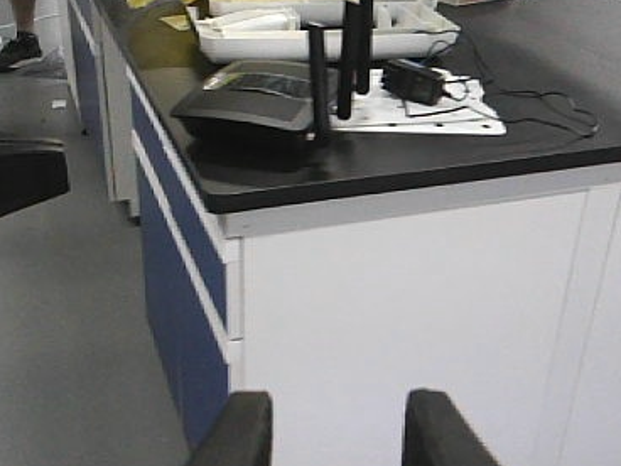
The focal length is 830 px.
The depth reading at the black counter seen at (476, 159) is one hundred four centimetres.
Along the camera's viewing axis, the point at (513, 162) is one hundred five centimetres out.
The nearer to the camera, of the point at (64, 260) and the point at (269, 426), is the point at (269, 426).
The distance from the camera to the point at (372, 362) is one hundred fifteen centimetres.
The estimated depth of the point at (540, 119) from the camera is one hundred eighteen centimetres.
